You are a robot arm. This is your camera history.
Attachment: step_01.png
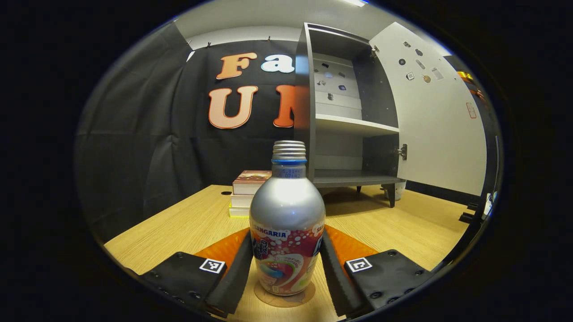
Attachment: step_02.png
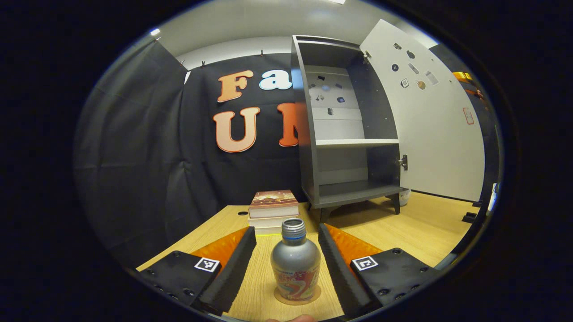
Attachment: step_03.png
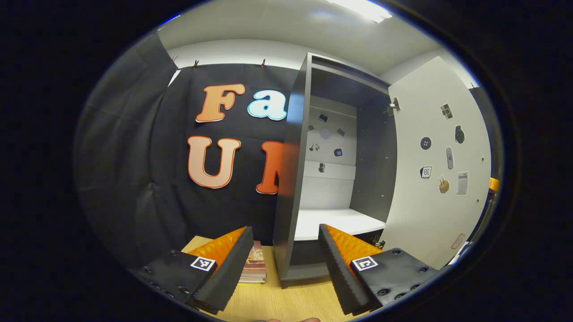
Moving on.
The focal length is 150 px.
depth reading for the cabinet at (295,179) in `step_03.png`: 35.1 centimetres.
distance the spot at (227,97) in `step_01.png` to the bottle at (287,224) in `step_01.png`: 92.2 centimetres.
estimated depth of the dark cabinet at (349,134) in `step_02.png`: 70.3 centimetres.
